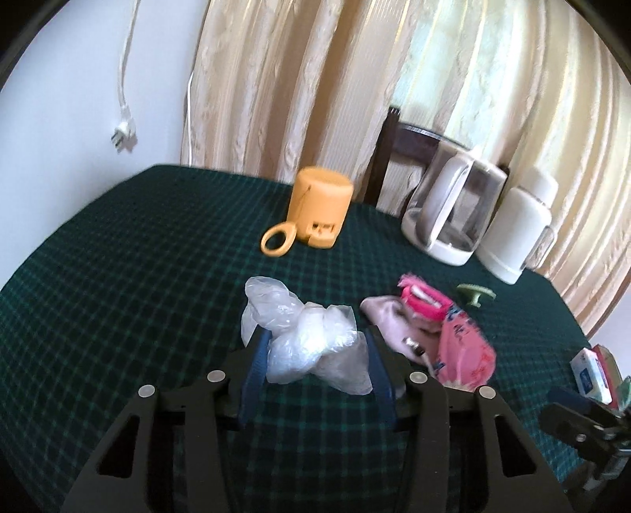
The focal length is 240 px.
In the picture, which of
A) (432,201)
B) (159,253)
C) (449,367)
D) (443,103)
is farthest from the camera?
(443,103)

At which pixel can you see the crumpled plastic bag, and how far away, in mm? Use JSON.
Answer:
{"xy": [304, 343], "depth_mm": 102}

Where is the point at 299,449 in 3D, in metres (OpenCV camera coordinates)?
(-0.010, 0.114, 0.122)

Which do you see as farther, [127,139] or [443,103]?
[443,103]

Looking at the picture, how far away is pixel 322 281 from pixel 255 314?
0.474 ft

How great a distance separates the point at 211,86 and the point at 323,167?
33.6 cm

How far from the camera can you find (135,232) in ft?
0.765

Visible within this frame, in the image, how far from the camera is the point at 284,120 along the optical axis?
1.491 feet

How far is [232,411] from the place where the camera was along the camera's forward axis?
0.207 ft

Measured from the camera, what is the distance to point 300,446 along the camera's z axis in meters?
0.123

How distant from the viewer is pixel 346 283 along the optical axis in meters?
0.262

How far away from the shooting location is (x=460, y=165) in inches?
10.38

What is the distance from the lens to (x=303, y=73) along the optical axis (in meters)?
0.372

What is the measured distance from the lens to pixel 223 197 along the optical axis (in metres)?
0.344

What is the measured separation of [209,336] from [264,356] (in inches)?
3.52

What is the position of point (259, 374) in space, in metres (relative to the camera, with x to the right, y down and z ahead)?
(-0.023, 0.044, 0.091)

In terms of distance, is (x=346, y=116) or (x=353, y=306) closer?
(x=353, y=306)

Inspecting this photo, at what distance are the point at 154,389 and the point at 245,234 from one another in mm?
239
